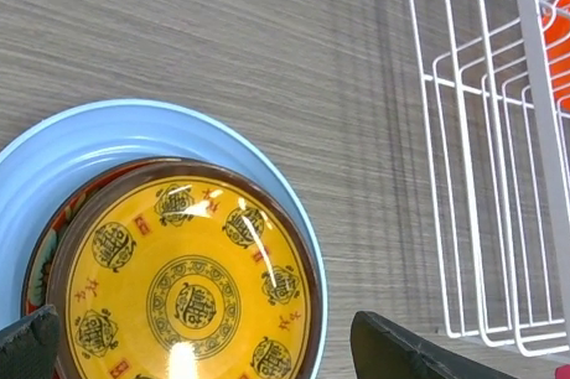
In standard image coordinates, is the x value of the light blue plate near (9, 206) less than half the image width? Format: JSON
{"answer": "yes"}
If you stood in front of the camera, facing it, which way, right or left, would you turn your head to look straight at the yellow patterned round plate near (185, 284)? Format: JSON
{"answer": "right"}
